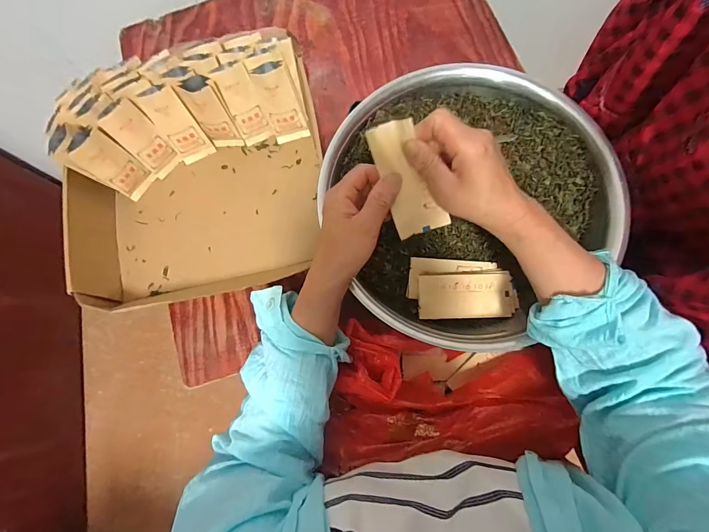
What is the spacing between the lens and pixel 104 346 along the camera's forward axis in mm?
981

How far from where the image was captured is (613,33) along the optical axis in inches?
15.04

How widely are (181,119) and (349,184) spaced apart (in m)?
0.31

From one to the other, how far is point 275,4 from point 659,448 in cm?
75.8

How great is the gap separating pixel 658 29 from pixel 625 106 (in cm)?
8.0

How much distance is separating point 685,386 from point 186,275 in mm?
558

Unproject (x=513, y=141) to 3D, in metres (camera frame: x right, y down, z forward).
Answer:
(0.192, -0.151, 0.414)

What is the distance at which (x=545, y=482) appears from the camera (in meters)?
0.28

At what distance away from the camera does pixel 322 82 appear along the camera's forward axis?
1.799 feet

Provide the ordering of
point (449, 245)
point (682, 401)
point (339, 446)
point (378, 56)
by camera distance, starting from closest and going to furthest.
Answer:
point (682, 401) → point (339, 446) → point (449, 245) → point (378, 56)

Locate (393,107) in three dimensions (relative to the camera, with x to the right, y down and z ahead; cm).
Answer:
(4.8, -19.7, 42.9)

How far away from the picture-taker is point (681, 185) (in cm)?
34.4

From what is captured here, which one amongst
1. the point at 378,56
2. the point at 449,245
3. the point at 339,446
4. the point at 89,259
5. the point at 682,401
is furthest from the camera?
the point at 378,56

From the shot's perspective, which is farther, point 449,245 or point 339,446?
point 449,245

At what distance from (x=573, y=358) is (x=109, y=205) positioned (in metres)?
0.62

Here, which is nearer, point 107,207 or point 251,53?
point 251,53

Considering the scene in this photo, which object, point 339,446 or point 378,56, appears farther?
point 378,56

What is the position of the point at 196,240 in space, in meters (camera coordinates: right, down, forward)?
(-0.230, -0.038, 0.500)

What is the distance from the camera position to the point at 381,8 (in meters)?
0.57

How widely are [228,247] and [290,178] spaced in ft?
0.45

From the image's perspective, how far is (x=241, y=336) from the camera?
0.47 metres

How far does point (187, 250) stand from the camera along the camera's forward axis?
0.50 meters

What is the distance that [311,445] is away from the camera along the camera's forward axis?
355 mm
